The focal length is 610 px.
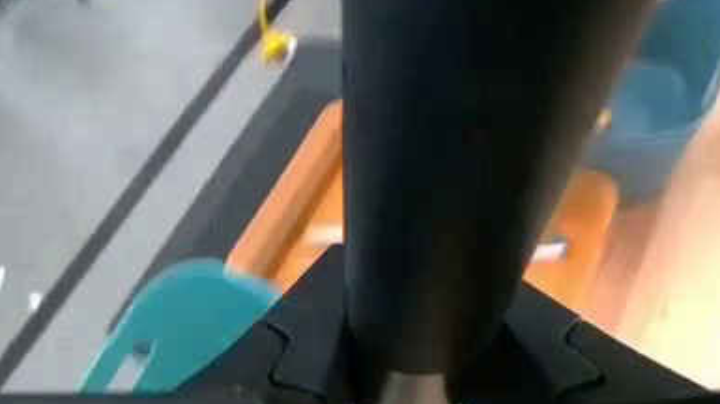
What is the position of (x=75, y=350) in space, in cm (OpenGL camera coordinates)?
(-74.3, -38.7, -157.9)

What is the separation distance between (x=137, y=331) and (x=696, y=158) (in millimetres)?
460

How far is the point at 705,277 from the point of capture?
1.494 ft

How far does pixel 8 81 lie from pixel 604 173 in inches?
95.18

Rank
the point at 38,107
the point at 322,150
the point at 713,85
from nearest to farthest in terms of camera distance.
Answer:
1. the point at 713,85
2. the point at 322,150
3. the point at 38,107

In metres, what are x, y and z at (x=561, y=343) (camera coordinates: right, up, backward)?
(0.023, -0.016, -0.070)

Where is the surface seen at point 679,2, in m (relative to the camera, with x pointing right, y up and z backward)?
(0.260, 0.162, -0.487)

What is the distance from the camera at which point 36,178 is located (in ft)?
6.393

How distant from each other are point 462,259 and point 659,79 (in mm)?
561

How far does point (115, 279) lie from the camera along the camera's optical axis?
166.5 centimetres

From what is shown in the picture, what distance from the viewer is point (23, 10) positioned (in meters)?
2.487

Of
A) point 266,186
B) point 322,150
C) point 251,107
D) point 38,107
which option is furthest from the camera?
point 38,107

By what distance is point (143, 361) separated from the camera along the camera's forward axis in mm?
455

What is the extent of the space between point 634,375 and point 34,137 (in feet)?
7.602

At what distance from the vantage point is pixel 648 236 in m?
0.481

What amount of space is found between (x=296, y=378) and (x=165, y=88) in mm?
2103

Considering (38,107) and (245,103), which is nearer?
(245,103)

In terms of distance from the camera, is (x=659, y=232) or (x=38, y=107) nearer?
(x=659, y=232)

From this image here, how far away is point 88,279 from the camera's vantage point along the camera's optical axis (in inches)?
66.38

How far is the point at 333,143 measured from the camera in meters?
0.560

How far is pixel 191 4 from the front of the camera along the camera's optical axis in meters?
2.225

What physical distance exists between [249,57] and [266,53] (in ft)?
0.209

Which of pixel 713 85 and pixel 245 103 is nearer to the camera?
pixel 713 85
